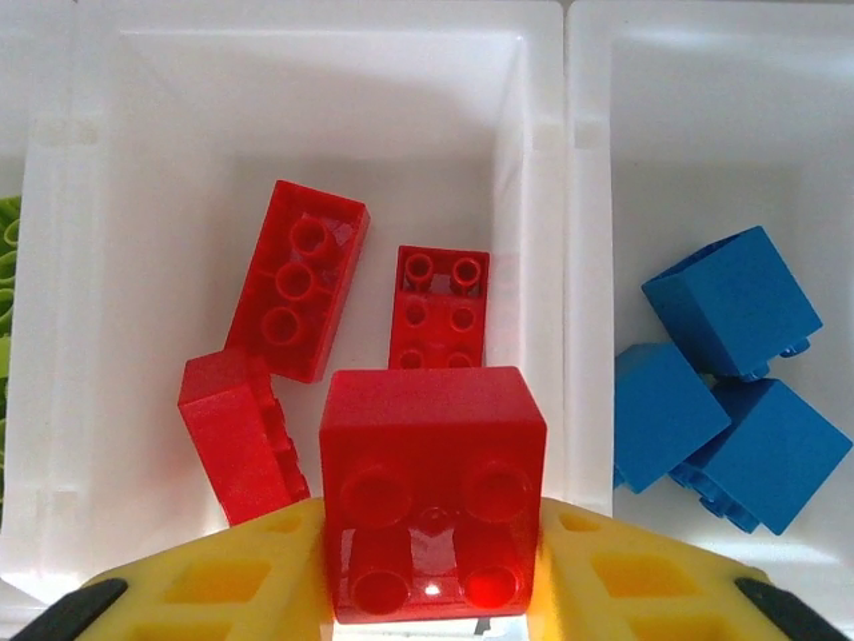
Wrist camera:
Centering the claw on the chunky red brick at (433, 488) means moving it zero centimetres to the right and two centimetres up.
